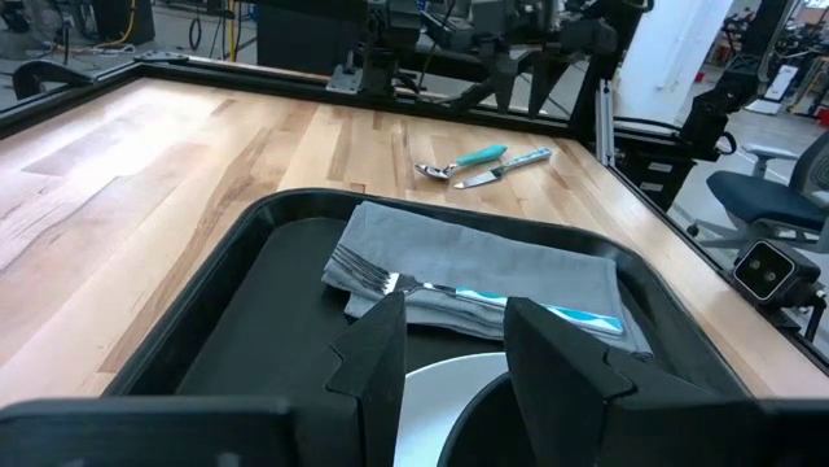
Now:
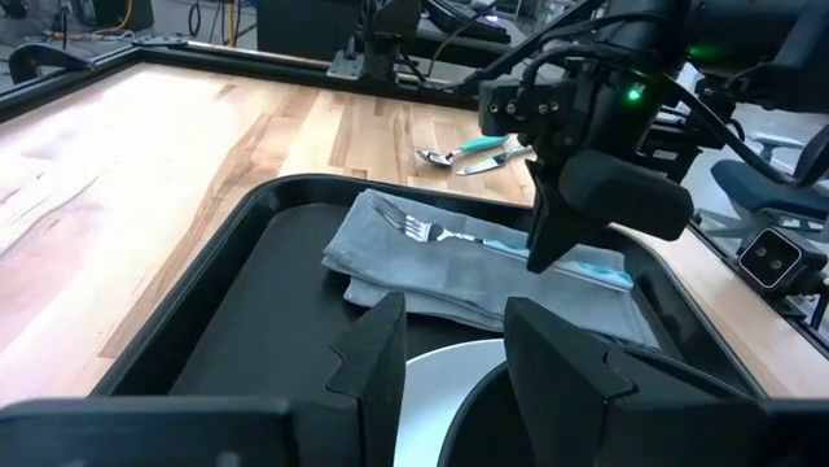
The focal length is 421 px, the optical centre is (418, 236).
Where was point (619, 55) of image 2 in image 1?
moved
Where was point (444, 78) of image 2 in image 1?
[442, 92]
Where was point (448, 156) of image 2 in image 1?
[446, 169]
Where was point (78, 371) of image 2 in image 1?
[77, 386]
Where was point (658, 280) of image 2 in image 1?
[652, 290]
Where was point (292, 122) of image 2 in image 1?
[291, 136]
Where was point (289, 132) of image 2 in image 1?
[288, 147]
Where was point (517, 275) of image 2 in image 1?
[514, 285]
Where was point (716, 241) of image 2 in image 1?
[711, 252]
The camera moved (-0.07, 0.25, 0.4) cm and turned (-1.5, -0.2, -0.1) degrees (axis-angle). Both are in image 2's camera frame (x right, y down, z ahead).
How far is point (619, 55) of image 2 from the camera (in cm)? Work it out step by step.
In image 1: it moved, so can't triangulate
Estimated depth ≈ 24.7 cm
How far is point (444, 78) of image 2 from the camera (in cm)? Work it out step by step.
In image 1: (442, 92)
Lens distortion: small
Without the rotation = (442, 92) rotated by (1.5, 0.2, 0.1) degrees = (444, 80)
Shift in y = 80 - 78 = 2 px, too small to triangulate
Estimated depth ≈ 76.0 cm
